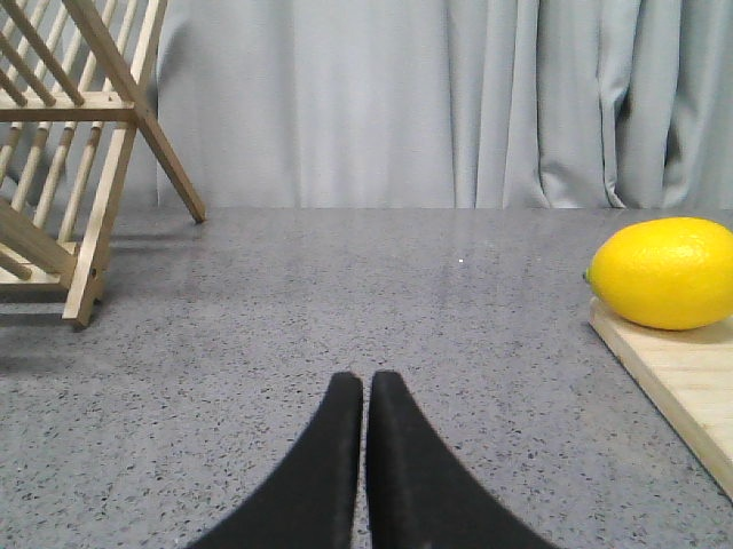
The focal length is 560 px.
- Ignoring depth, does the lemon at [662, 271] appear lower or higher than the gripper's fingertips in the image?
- In the image, the lemon at [662, 271] appears higher than the gripper's fingertips.
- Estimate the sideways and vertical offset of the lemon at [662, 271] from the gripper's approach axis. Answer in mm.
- The gripper should go 168 millimeters to the right and 50 millimeters down.
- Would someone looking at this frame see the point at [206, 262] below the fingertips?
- No.
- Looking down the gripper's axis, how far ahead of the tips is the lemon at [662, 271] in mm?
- Roughly 194 millimeters.
